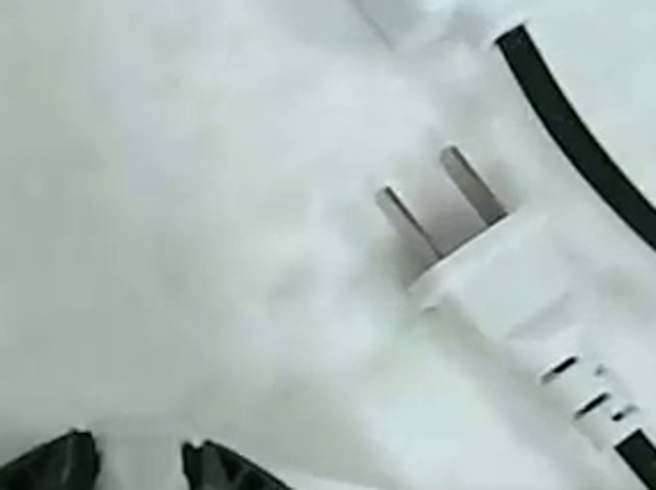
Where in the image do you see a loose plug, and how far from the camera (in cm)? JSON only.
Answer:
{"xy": [477, 265], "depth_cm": 16.4}

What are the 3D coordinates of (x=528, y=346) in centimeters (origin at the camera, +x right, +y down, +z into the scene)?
(3.0, 1.6, 16.4)

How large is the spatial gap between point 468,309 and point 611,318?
0.029 metres

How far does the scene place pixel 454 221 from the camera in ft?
0.588

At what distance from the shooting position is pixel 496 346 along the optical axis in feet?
0.546

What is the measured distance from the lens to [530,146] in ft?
0.608

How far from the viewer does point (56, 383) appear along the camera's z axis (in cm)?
16.1

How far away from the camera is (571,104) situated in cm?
17.4

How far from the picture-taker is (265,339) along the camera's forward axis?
168 millimetres

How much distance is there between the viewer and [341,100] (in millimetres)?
182

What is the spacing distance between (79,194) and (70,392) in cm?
3.3

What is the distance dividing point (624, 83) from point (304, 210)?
0.061 meters

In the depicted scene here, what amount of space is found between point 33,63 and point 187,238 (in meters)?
0.040

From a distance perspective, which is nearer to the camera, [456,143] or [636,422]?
[636,422]

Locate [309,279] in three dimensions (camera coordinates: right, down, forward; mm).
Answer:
(-3, 6, 172)

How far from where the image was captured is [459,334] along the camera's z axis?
0.571 ft
